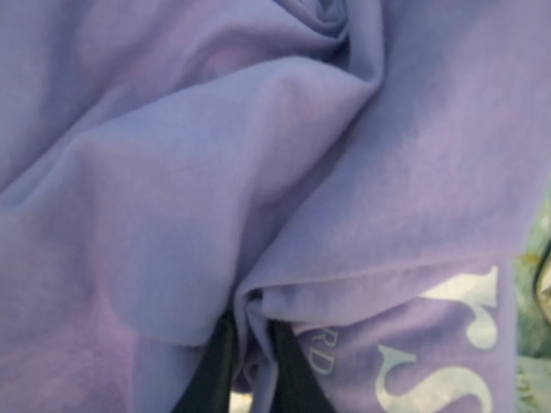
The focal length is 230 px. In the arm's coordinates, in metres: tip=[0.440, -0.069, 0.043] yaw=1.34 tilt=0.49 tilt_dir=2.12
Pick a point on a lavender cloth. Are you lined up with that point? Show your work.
Lavender cloth: pixel (70, 134)
Spot straight below the gripper: (248, 326)
Gap right in the image: about -0.058 m
Gap up in the image: about 0.071 m
Image right, in the arm's axes = (cos(yaw), sin(yaw)) = (cos(1.34), sin(1.34)) = (0.229, 0.973)
Image up, in the arm's axes = (-sin(yaw), cos(yaw)) = (-0.973, 0.229)
Move = gap right * image right + gap up * image up = -0.058 * (0.229, 0.973) + 0.071 * (-0.973, 0.229) = (-0.082, -0.040) m
New position = tip + move = (0.440, -0.069) + (-0.082, -0.040) = (0.358, -0.109) m
Distance to move = sqrt((-0.082)^2 + (-0.040)^2) = 0.091 m
Lined up (within 0.02 m)? 0.091 >= 0.02, so no
